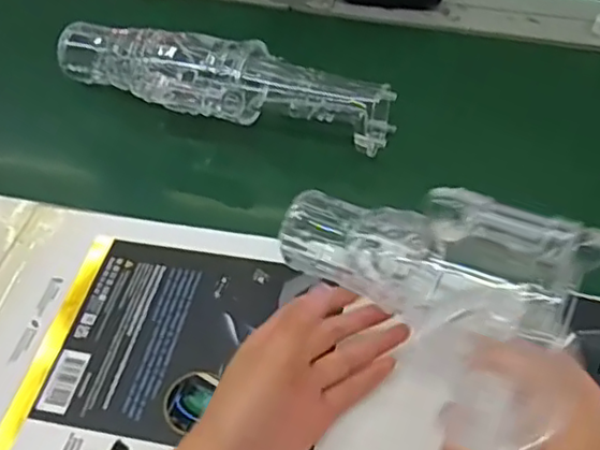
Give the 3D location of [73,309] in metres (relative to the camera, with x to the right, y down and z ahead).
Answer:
(-0.159, 0.060, 0.488)

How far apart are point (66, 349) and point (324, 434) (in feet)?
0.61

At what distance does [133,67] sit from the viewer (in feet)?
1.90

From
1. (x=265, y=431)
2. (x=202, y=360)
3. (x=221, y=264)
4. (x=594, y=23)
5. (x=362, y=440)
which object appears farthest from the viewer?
(x=594, y=23)

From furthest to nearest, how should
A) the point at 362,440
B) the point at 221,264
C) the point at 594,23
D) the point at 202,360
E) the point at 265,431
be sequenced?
1. the point at 594,23
2. the point at 221,264
3. the point at 202,360
4. the point at 362,440
5. the point at 265,431

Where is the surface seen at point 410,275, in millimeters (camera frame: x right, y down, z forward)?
(64, 29, 381)

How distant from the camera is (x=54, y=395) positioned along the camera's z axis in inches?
17.66

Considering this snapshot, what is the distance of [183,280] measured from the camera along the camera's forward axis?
0.50 metres

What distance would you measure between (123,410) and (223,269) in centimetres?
12.0

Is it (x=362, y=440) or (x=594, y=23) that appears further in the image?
(x=594, y=23)

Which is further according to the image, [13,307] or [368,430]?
[13,307]

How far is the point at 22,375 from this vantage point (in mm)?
461

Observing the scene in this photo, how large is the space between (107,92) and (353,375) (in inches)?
14.52

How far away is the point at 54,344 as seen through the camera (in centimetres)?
47.4

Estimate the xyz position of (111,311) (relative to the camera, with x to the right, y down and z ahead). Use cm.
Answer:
(-13.2, 6.1, 48.5)

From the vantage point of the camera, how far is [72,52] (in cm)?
60.6

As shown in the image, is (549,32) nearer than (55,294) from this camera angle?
No

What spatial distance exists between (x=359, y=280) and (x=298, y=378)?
3.00 inches

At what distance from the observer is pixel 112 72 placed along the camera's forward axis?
59.8 cm

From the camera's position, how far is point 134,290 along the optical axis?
49.3 centimetres

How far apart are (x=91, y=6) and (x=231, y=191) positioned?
1.207 feet

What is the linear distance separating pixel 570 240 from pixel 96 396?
1.023 ft

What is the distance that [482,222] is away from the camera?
1.144 ft
